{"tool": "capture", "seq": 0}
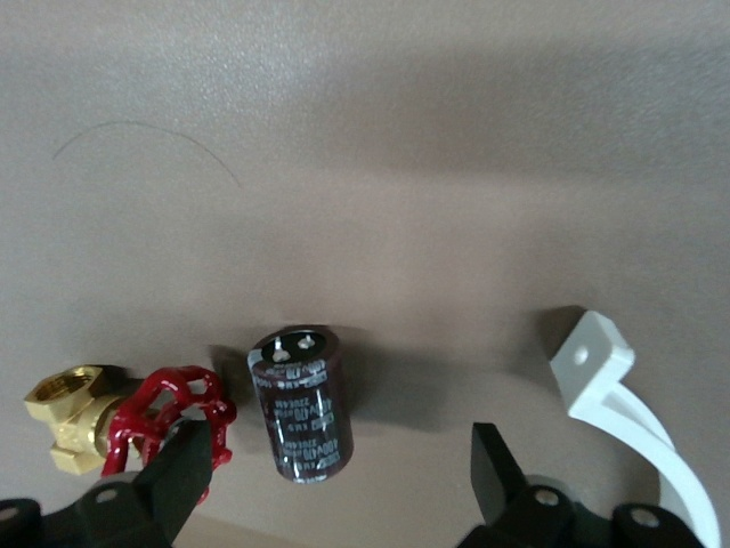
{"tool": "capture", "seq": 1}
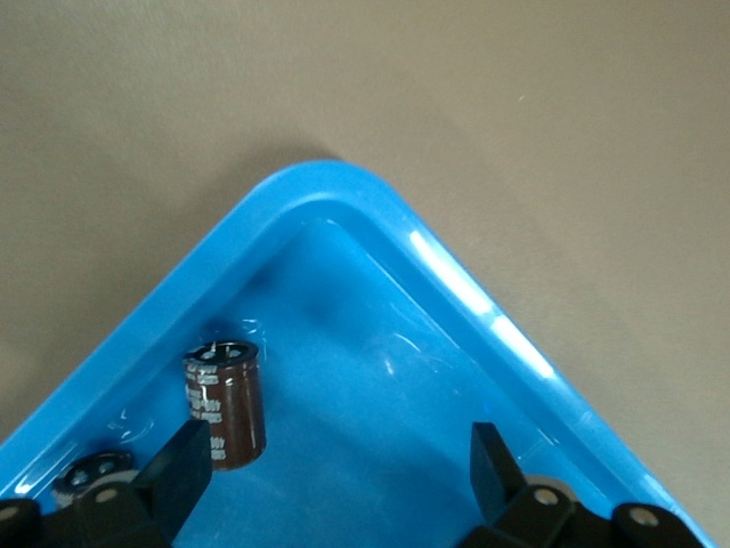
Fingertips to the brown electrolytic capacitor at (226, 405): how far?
46 millimeters
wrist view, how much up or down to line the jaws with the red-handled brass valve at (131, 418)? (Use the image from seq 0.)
22 millimeters up
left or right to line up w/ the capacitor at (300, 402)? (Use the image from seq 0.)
left
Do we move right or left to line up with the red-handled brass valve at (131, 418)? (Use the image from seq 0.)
left
